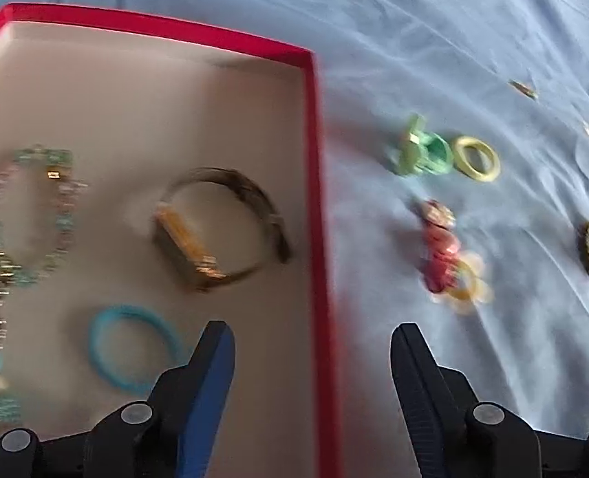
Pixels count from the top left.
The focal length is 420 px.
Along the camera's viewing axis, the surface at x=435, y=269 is 22.1 cm out.
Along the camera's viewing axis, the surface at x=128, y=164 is 20.3 cm out.
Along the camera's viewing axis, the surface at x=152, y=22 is 23.0 cm out.
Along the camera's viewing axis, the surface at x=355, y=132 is 26.4 cm out.
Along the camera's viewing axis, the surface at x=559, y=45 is 46.6 cm out.
